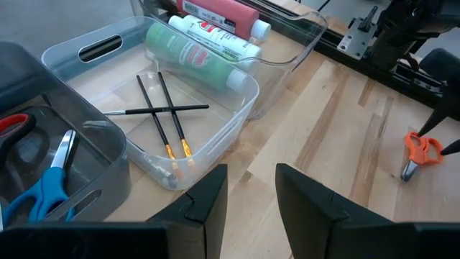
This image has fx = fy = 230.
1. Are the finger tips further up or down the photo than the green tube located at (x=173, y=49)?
In the photo, the finger tips appear further down.
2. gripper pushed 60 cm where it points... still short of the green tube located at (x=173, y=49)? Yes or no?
No
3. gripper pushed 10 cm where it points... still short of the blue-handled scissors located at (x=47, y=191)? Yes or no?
No
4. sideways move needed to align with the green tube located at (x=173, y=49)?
Roughly 92 mm left.
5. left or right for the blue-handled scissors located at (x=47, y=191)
Left, that's it.
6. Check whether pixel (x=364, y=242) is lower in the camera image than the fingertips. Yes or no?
Yes.
